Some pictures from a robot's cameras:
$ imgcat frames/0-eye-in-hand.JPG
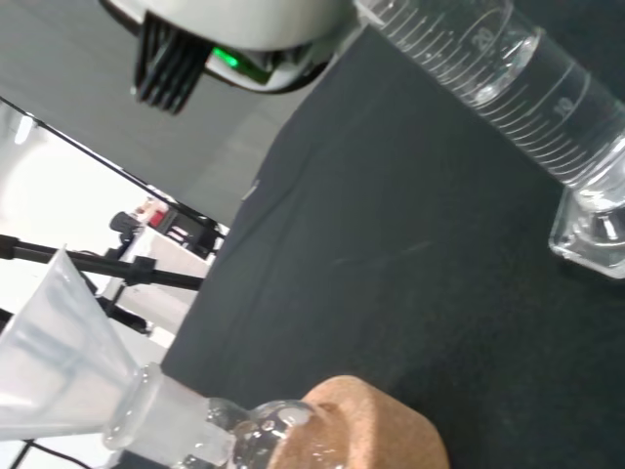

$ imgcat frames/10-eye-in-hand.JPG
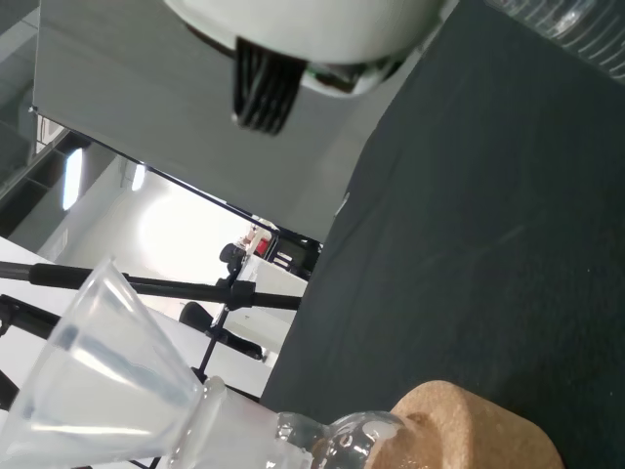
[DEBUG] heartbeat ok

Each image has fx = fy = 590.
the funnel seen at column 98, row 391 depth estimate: 5.5 inches
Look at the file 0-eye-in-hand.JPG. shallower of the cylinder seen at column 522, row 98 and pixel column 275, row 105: the cylinder seen at column 522, row 98
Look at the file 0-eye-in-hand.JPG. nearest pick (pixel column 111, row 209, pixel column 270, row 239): pixel column 270, row 239
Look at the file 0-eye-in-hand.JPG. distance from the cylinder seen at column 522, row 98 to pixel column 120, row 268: 27.2 inches
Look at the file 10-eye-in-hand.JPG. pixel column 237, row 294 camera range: 30.8 inches
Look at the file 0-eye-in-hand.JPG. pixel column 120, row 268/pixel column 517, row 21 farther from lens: pixel column 120, row 268
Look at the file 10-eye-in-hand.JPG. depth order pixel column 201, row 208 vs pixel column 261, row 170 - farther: pixel column 201, row 208
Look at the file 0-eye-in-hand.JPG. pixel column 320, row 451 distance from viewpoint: 7.4 inches
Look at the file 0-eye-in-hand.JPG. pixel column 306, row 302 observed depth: 15.2 inches
